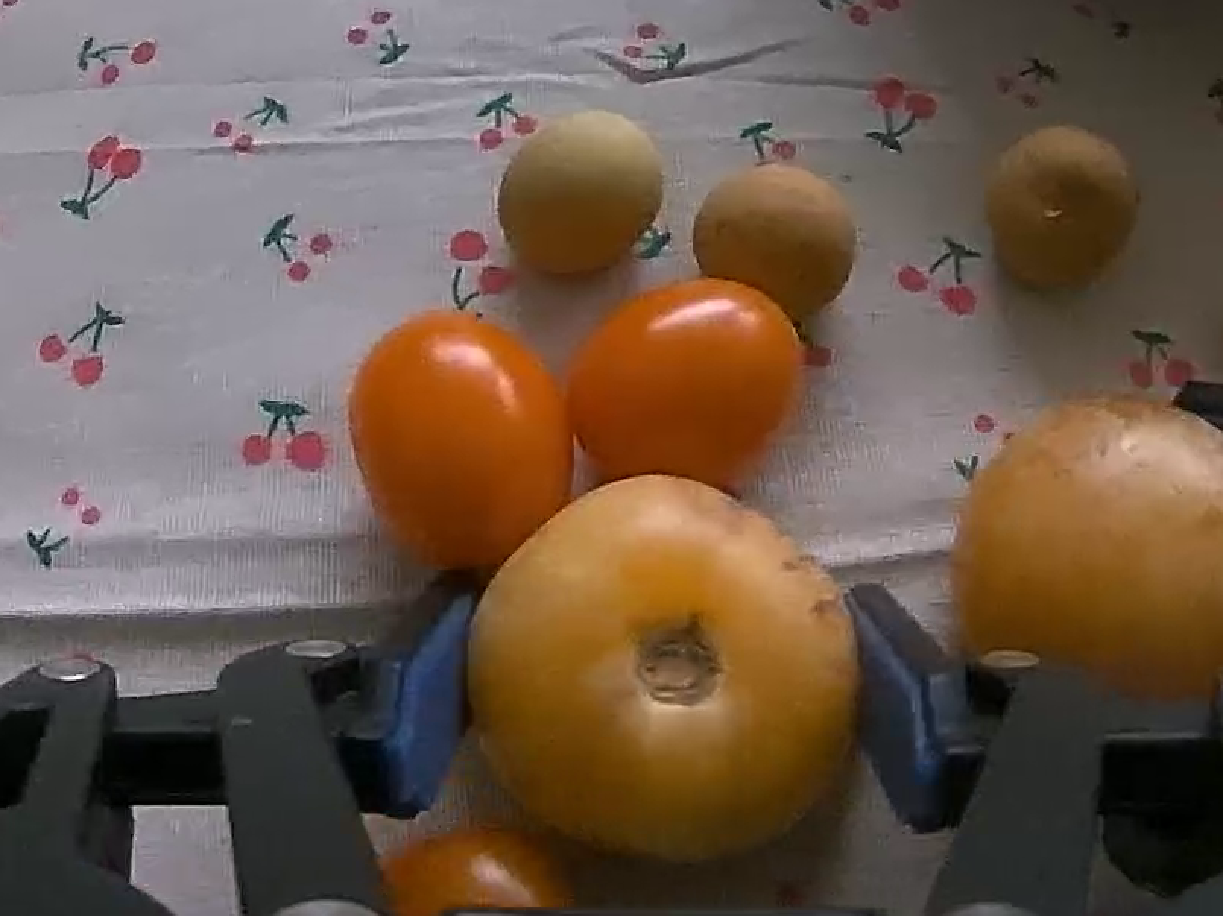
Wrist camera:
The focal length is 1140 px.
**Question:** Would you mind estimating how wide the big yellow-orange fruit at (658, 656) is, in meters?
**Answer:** Maybe 0.048 m.

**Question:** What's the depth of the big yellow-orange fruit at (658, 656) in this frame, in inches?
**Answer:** Around 5.2 in.

